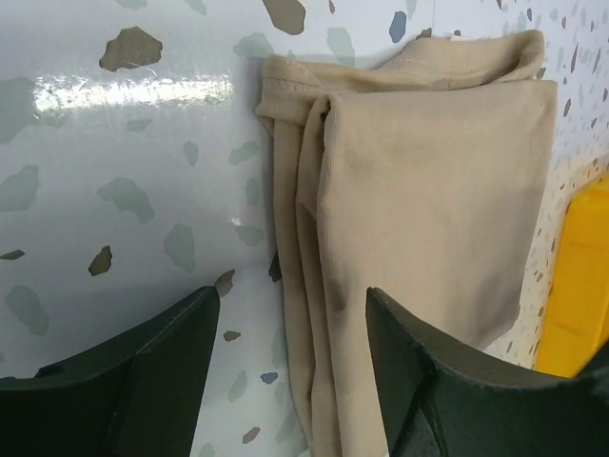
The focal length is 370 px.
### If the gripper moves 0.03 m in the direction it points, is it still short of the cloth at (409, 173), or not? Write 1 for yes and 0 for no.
1

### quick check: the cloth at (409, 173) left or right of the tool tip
Should be right.

